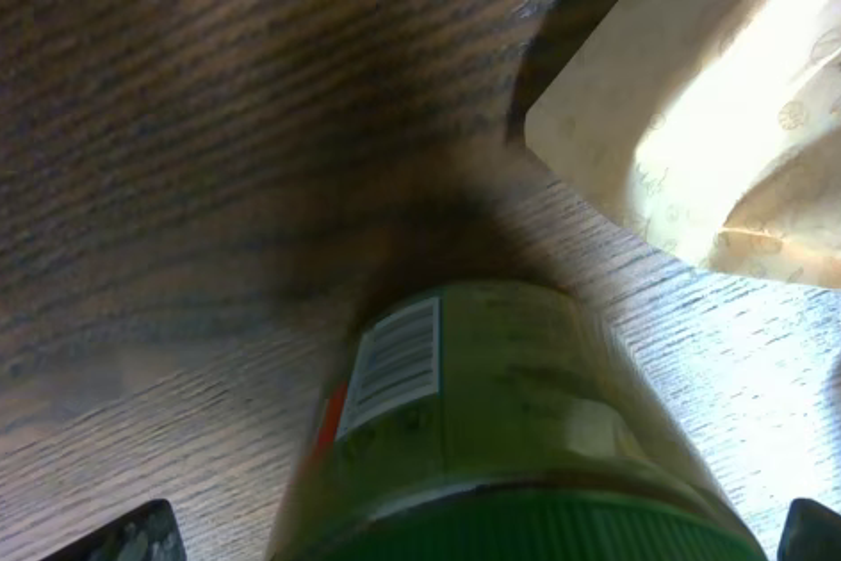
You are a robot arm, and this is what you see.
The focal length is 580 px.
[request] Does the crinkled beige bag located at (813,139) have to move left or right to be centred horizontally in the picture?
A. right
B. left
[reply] B. left
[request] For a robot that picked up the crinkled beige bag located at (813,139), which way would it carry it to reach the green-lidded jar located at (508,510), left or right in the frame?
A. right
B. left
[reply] B. left
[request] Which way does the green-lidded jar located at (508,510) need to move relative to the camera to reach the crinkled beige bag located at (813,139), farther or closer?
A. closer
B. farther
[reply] B. farther
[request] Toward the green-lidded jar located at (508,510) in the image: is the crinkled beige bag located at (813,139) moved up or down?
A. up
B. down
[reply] B. down
